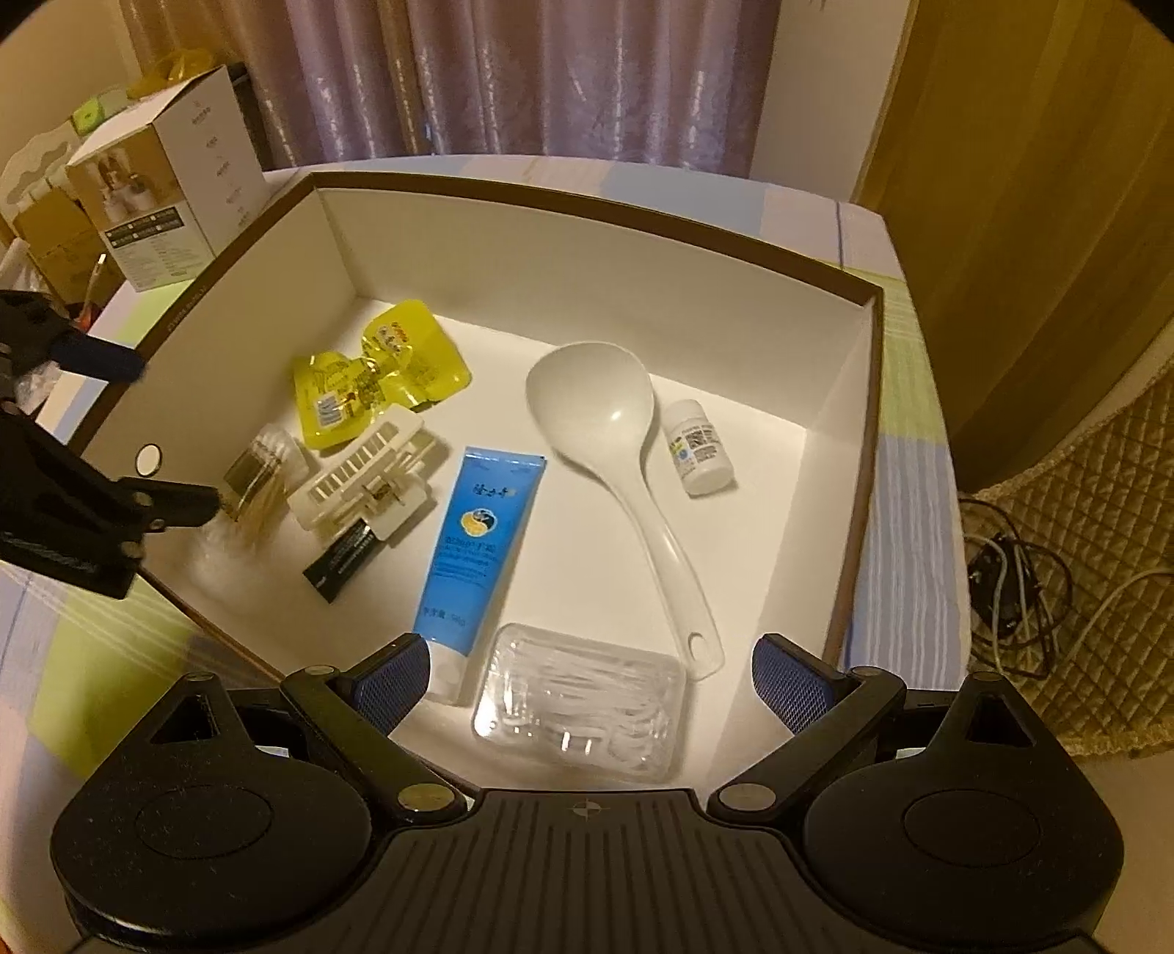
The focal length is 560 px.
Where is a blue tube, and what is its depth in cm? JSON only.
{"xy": [495, 481], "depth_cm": 28.8}
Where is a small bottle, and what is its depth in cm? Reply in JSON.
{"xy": [695, 445], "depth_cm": 27.7}
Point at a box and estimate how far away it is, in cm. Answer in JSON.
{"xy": [169, 180], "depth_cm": 29.6}
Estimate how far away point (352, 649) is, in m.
0.258
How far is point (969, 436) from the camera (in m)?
0.683
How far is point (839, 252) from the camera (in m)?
0.390
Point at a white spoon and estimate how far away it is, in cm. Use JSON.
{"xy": [588, 395], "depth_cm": 29.1}
